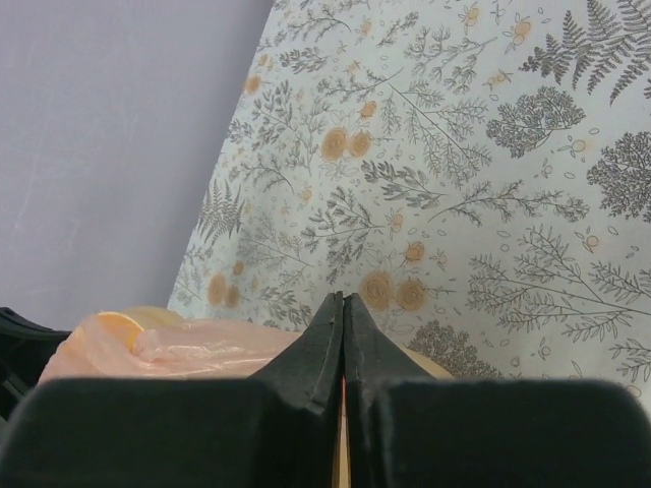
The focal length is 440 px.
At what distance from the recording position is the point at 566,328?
0.294m

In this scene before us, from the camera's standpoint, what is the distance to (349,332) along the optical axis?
10.4cm

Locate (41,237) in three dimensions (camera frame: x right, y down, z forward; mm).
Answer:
(-383, -9, 608)

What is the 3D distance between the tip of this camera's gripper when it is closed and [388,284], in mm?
266

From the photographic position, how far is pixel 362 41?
0.499 m

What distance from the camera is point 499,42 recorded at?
37.3 centimetres

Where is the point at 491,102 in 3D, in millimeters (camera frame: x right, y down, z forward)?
(142, -121, 368)

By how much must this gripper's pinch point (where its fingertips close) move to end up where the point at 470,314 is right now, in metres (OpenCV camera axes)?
(0.110, 0.037, 0.197)

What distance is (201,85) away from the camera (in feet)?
2.213

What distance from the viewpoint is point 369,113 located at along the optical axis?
1.538 feet

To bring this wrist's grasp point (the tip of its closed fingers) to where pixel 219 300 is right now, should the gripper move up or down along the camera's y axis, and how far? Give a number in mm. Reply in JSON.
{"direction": "down", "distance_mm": 57}

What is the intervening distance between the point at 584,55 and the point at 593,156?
0.268 ft

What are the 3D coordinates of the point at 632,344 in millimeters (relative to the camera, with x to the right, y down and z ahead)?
(194, 63, 266)

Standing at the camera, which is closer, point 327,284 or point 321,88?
point 327,284

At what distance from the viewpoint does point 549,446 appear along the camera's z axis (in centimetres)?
2.9

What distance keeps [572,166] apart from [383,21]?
0.277 metres

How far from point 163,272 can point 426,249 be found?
0.495 m

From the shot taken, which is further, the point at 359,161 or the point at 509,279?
the point at 359,161

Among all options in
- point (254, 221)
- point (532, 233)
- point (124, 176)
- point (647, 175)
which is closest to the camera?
point (647, 175)

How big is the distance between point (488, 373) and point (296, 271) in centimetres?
24.6

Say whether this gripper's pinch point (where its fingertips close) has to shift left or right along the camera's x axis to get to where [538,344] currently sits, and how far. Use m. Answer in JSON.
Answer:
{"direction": "right", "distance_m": 0.146}

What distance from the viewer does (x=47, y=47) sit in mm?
546

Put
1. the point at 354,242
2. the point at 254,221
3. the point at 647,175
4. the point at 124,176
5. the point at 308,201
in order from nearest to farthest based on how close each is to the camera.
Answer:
the point at 647,175 < the point at 354,242 < the point at 308,201 < the point at 254,221 < the point at 124,176

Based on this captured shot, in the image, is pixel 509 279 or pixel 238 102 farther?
pixel 238 102

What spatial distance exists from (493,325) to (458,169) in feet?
0.452

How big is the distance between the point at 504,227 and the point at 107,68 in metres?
0.542

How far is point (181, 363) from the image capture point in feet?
0.566
